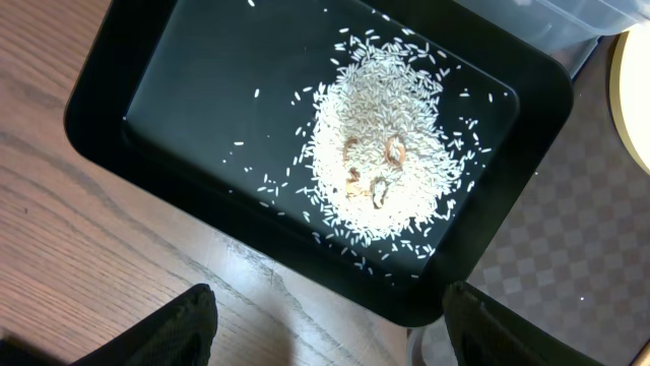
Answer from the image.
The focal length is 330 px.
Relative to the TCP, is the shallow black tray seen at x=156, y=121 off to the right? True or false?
False
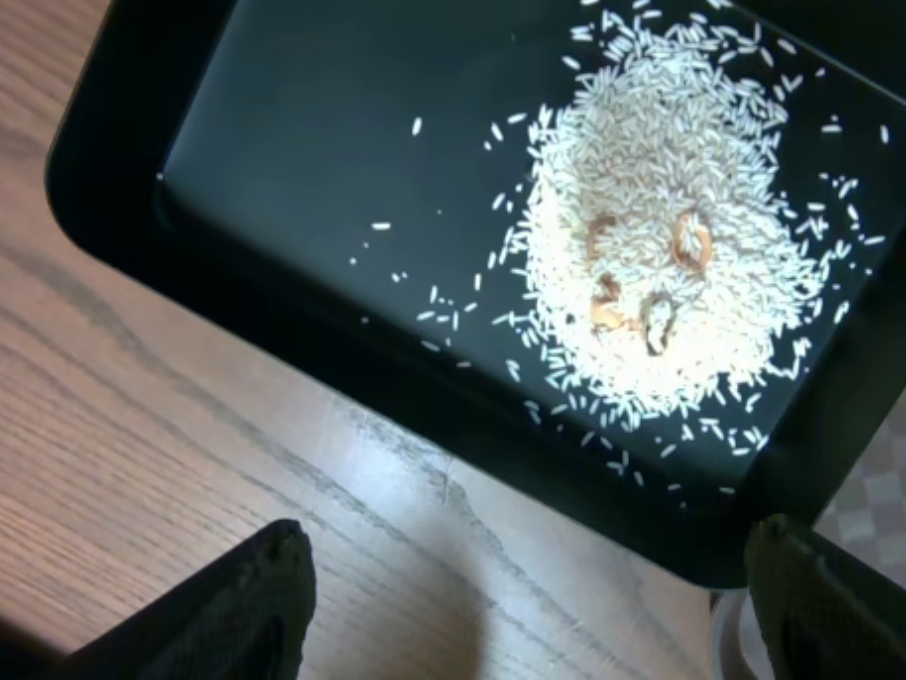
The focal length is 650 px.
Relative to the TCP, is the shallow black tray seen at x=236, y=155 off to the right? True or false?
False
